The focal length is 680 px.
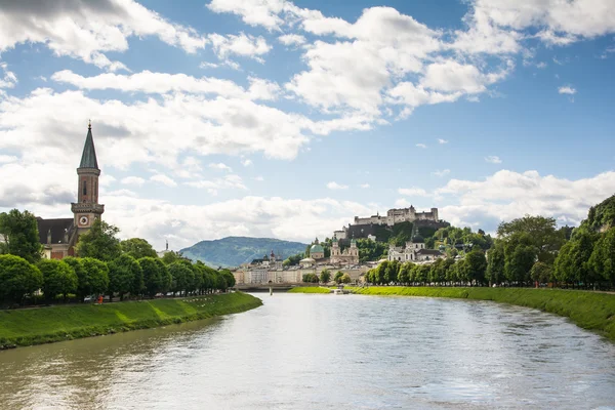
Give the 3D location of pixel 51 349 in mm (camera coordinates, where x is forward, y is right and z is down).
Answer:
(52062, -19716, 11103)

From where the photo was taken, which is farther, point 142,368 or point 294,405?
point 142,368

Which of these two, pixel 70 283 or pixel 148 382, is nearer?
pixel 148 382

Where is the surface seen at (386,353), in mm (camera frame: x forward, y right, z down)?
(48594, 5716, 10658)

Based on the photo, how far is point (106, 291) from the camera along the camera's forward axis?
256 ft

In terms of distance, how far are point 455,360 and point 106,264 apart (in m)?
48.8

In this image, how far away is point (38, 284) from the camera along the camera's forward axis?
6375cm

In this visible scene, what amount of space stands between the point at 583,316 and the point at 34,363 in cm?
5185

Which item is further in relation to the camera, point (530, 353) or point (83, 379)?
point (530, 353)

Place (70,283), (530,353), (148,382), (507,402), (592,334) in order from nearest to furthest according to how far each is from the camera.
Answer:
1. (507,402)
2. (148,382)
3. (530,353)
4. (592,334)
5. (70,283)

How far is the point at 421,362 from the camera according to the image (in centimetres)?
4362

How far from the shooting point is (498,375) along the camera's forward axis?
125ft

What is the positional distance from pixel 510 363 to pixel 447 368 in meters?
4.50

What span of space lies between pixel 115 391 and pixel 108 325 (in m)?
33.8

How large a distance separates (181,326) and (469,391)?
49.1m

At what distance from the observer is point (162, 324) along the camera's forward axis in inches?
3039

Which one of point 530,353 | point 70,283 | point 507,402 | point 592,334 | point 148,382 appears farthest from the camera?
point 70,283

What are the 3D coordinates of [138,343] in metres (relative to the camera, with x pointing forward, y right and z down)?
(56.62, -14.14, 11.65)

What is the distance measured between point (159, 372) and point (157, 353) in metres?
9.83

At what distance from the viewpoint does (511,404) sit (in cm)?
3053

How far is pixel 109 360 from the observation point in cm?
4594

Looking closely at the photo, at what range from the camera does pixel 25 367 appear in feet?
139

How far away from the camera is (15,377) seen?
38.6 m
